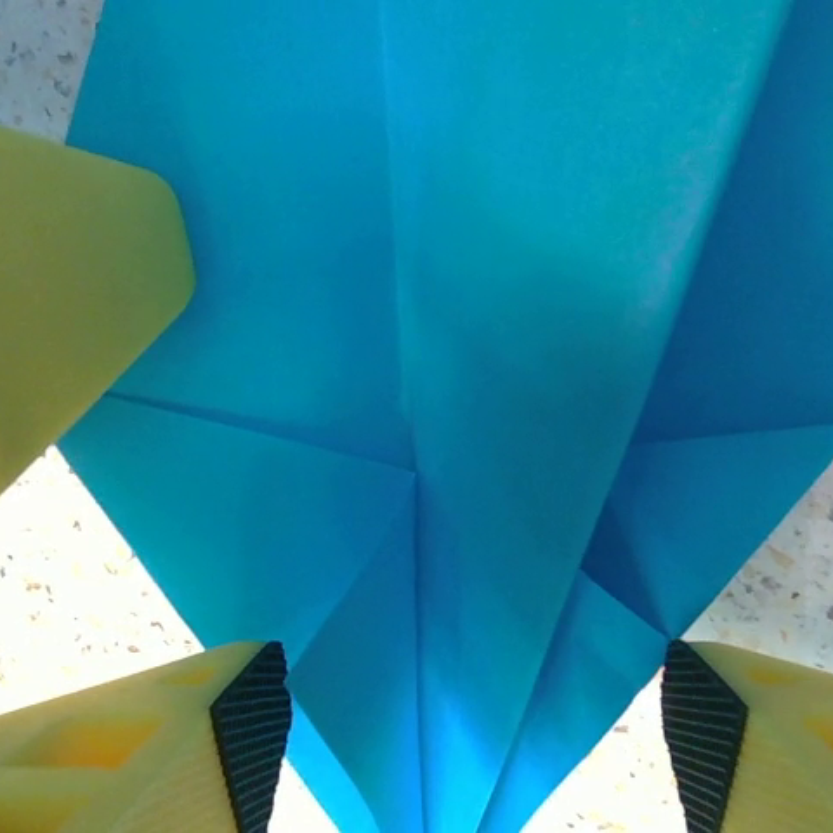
how much to move the arm left or right and up or down so it lines up with the blue paper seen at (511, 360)
No need to be exact. Reply in plain English. Aiming the tool tip at the blue paper without moving forward requires 4mm right and 43mm up.
Teleop check — nudging the hand 20mm forward, would it still be short of the blue paper? no
